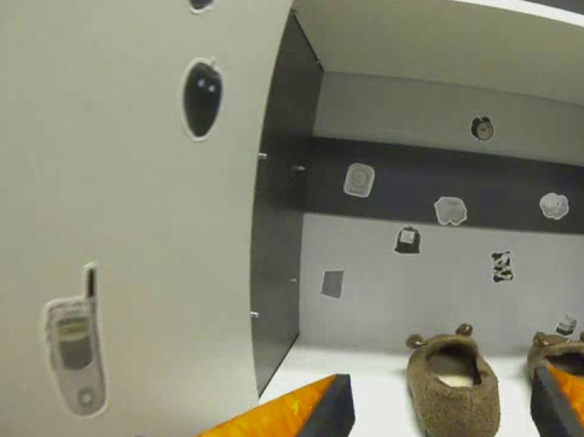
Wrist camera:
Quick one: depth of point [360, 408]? 38.4 centimeters.
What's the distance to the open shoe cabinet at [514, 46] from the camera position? 31.4 centimeters.
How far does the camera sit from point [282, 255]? 48.3 centimeters.
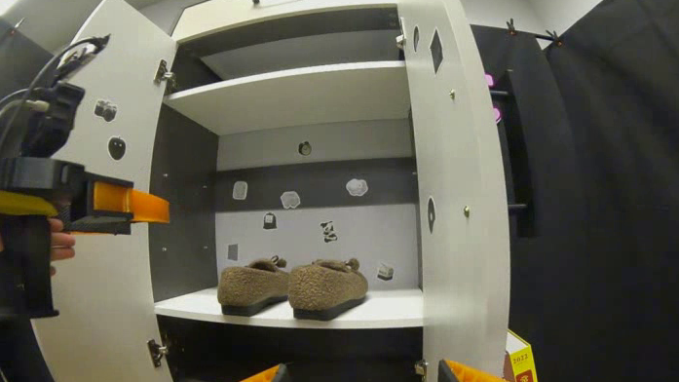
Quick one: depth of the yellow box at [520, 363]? 36.9 centimeters.
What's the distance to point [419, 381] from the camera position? 46.8 centimeters.
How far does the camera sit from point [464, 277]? 19.9 centimeters.
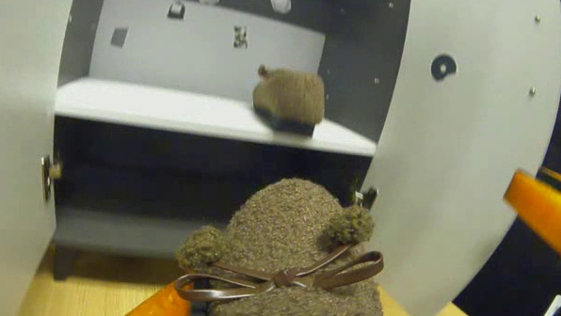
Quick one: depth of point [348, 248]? 13.3 centimeters.
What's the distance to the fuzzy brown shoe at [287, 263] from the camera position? 12.3 centimeters.
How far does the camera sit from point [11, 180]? 19.1 centimeters.
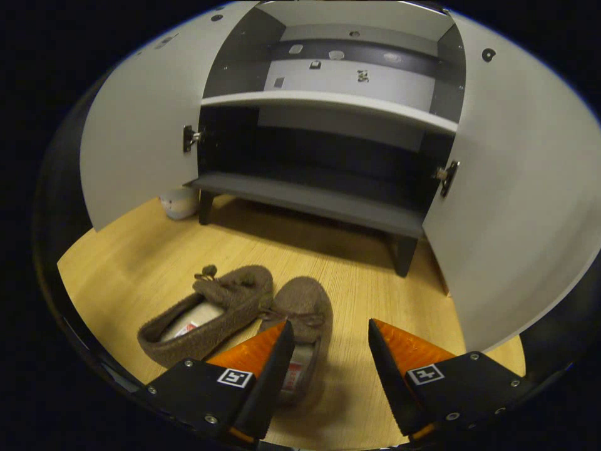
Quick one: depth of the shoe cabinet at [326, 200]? 34.7 centimeters.
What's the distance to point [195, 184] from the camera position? 34.3 centimeters.
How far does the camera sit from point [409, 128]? 39.0 centimeters.
